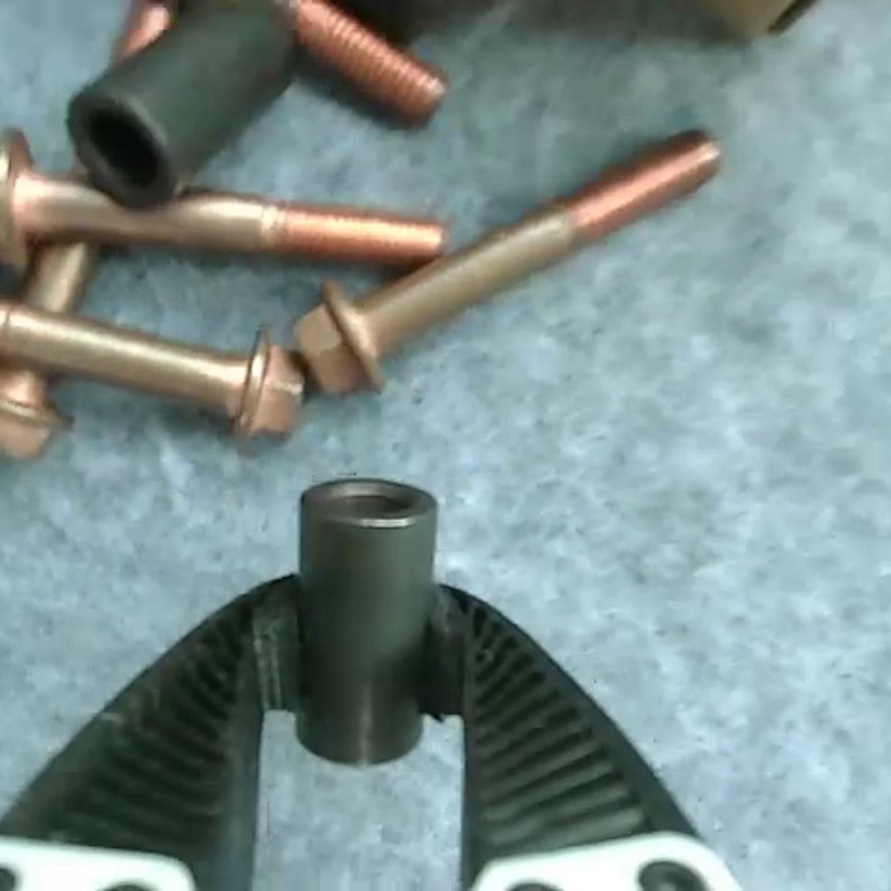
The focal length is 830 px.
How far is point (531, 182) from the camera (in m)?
0.145
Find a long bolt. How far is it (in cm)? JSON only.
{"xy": [4, 205], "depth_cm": 12.2}
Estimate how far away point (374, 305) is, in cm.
13.7
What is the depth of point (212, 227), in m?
0.133
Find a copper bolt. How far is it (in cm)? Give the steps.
Position in the image: (342, 338)
Edges: (302, 357), (685, 194)
Size in the image = √((685 − 302)² + (357 − 194)²) = 416 px
Actual size ≈ 7.1 cm
Depth = focal length × actual size ÷ size in the image = 830 × 7.1 ÷ 416 = 14.2 cm
